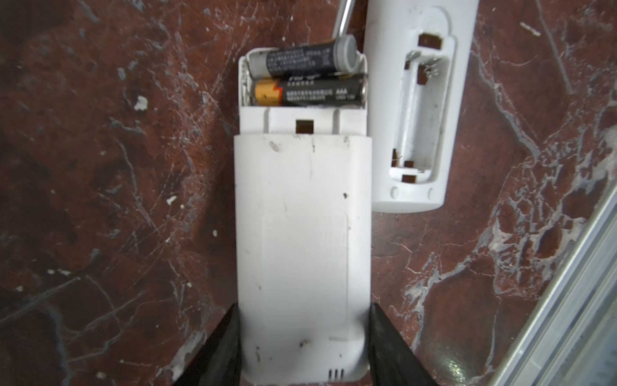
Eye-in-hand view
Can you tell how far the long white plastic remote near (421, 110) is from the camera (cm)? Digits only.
10.4

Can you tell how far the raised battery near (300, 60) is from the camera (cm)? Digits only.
7.9

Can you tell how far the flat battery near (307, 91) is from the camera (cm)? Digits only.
8.1

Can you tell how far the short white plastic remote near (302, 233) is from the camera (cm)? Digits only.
8.0

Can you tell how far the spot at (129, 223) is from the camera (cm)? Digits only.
10.6

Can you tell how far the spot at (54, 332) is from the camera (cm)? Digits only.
11.0

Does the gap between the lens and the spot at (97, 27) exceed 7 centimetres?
Yes

